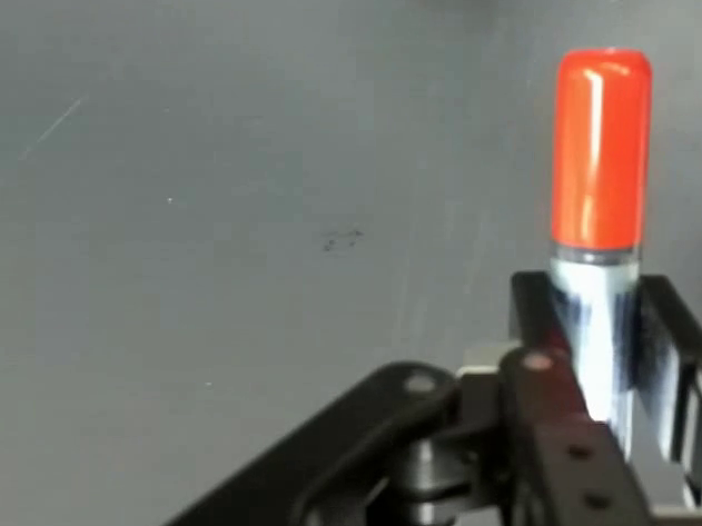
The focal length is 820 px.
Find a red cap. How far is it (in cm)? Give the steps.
Position in the image: (605, 77)
Edge pixels: (596, 249), (606, 49)
Size in pixels = √((606 - 596)² + (249 - 49)²) = 200 px
Actual size ≈ 3.7 cm
Depth = focal length × actual size / size in pixels = 820 × 3.7 / 200 = 15.2 cm
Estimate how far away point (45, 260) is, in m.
0.386
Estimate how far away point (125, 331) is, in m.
0.407
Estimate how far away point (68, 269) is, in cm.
38.7
